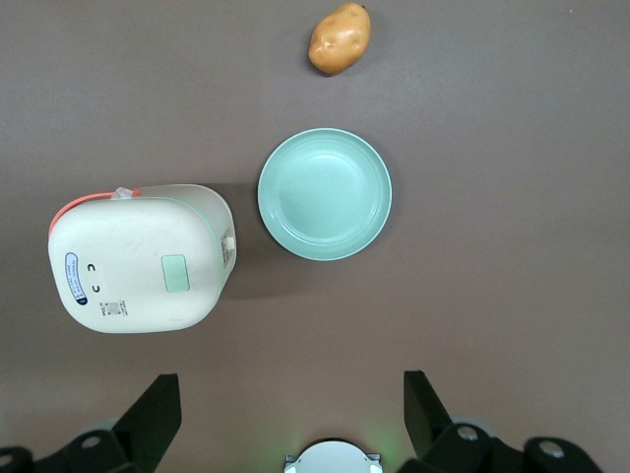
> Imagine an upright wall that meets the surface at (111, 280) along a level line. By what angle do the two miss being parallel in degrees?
89°
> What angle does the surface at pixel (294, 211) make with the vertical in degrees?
89°
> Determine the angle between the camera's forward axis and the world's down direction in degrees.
16°
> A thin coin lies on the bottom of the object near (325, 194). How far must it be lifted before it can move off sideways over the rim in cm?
1.6 centimetres
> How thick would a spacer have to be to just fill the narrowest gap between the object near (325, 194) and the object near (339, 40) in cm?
7.3 centimetres
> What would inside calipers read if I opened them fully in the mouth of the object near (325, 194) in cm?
18.6 centimetres
